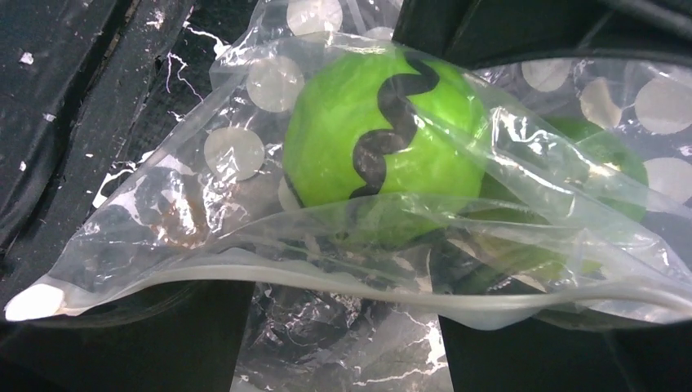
Q1. In image terms, is the green fruit at (366, 149) left of the end effector? Return a boolean.
A1. False

